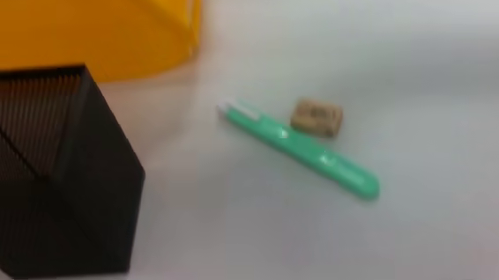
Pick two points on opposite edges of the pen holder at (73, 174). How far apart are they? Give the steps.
Physical size ≈ 12.1 cm
Edges: (72, 67), (72, 275)
Size in the image = 275 − 67 = 208 px
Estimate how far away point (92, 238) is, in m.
0.279
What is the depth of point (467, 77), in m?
0.391
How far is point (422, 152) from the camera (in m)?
0.352
